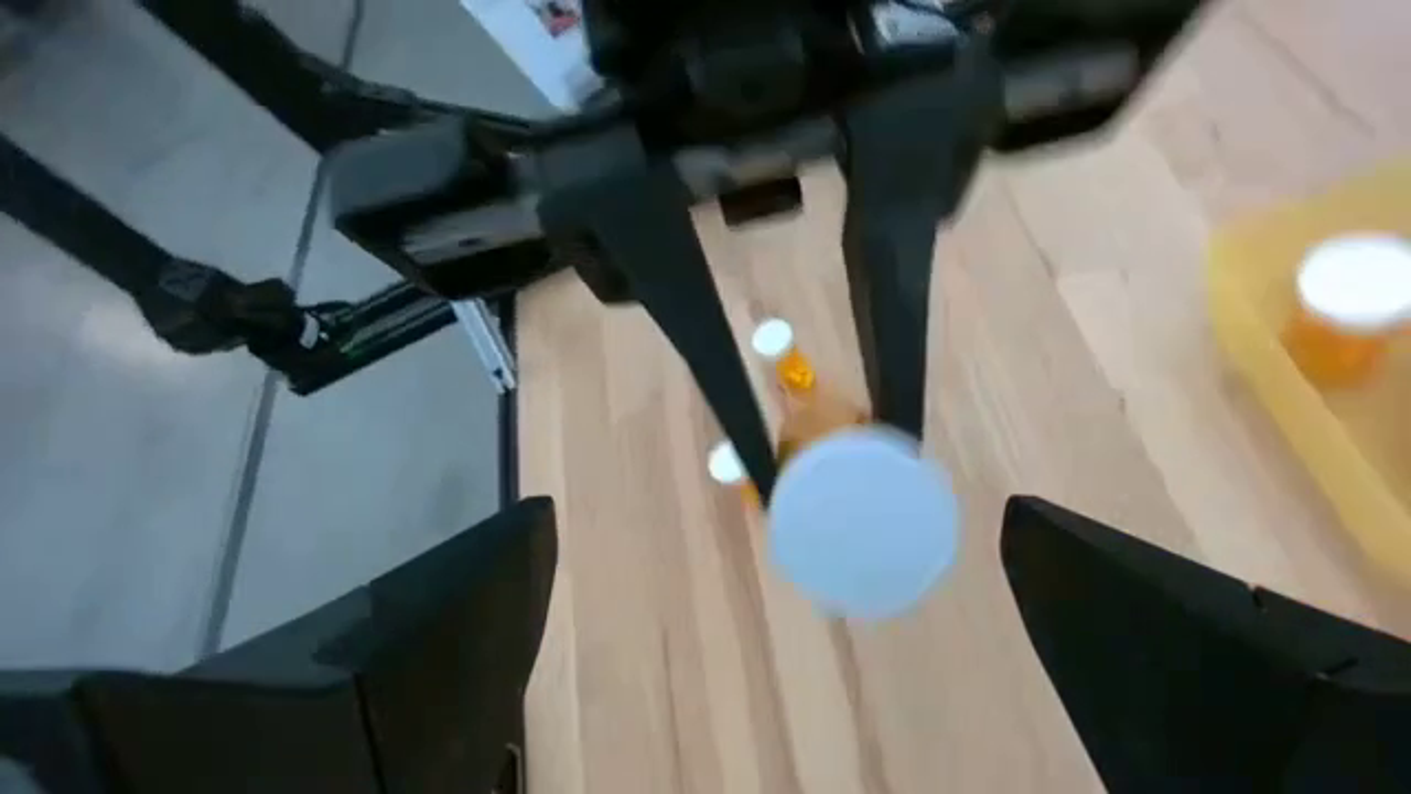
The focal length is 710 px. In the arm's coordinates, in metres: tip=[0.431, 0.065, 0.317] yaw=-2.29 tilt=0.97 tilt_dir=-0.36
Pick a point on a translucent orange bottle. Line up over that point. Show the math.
Translucent orange bottle: pixel (1354, 272)
Spot straight below the gripper: (777, 521)
Gap right in the picture ≈ 0.187 m
Gap up in the picture ≈ 0.173 m
Picture right, in the arm's axes = (cos(yaw), sin(yaw)) = (cos(-2.29), sin(-2.29)) = (-0.659, -0.752)
Picture up, in the arm's axes = (-sin(yaw), cos(yaw)) = (0.752, -0.659)
Move = gap right · picture right + gap up · picture up = 0.187 · (-0.659, -0.752) + 0.173 · (0.752, -0.659) = (0.007, -0.255) m
New position = tip + move = (0.431, 0.065) + (0.007, -0.255) = (0.438, -0.190) m
Length of the move = √(0.007² + (-0.255)²) = 0.255 m
Already lined up (within 0.02 m)? 0.255 ≥ 0.02, so no
